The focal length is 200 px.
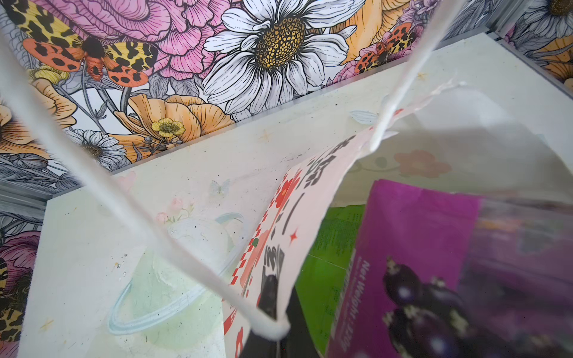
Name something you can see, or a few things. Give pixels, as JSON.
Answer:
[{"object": "white cord handle", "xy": [171, 253]}]

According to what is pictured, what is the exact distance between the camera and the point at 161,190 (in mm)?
434

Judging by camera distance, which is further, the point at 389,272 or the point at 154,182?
the point at 154,182

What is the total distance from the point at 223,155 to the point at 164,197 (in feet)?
0.486

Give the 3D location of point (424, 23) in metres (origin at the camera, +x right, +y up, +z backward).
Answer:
(0.327, 0.315, -0.453)

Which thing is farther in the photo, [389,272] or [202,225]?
[202,225]

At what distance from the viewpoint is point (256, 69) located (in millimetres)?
403

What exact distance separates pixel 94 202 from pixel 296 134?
46.8 cm

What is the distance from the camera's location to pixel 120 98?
1.187 ft

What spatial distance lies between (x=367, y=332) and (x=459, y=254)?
0.046m

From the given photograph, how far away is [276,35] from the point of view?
0.362m

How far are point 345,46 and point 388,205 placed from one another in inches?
17.31

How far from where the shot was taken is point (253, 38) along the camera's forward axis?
352 millimetres

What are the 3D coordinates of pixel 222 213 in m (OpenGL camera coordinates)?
(-0.112, -0.075, -0.394)

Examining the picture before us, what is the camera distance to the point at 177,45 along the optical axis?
1.060ft

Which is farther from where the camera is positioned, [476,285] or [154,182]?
[154,182]

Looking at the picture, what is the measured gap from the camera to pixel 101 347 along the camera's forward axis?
33.0 centimetres

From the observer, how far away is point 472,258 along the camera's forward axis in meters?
0.074
